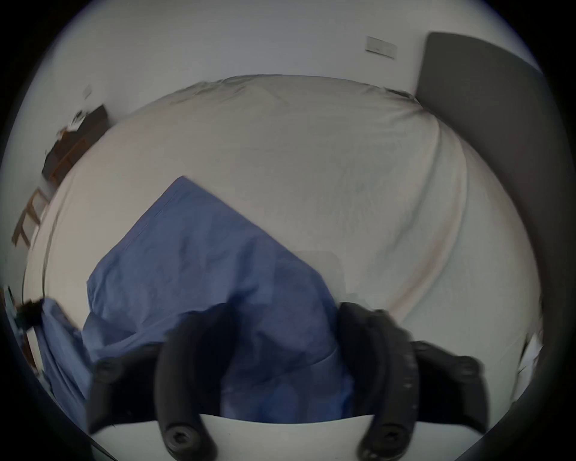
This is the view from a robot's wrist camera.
Checking: how far is pixel (396, 148) from my camera right now? [millimeters] -> 212 millimeters
How far is pixel (375, 178) to pixel (418, 169)? [millimeters] -> 94 millimeters
How far is pixel (375, 178) from me, looking through this camera? [millimeters] -> 170 millimeters
Could you estimate how far pixel (311, 341) is from the camera? [millimeters] -> 92 millimeters
What's the straight distance from pixel (148, 277) over to pixel (316, 257)? [millimeters] -> 141 millimeters
Between pixel (418, 169) and pixel (316, 257), what's closest to the camera? -> pixel (316, 257)
